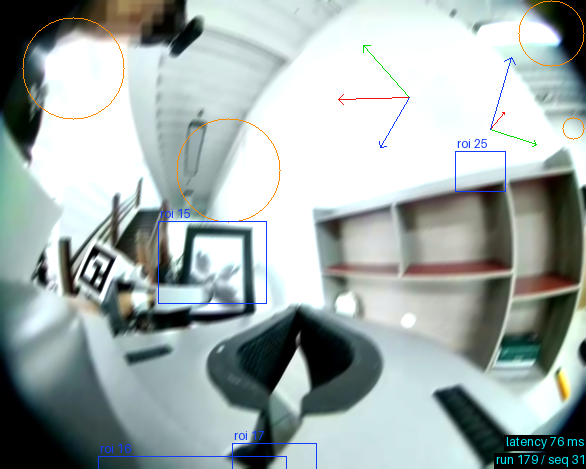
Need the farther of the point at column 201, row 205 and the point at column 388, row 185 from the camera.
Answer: That would be the point at column 201, row 205.
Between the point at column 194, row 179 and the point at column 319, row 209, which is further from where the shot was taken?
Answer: It's the point at column 194, row 179.
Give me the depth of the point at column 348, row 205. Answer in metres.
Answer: The point at column 348, row 205 sits about 0.589 m away.
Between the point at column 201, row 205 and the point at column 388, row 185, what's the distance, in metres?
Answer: It comes to 4.851 m.
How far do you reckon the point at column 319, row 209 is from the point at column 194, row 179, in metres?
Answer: roughly 3.338 m
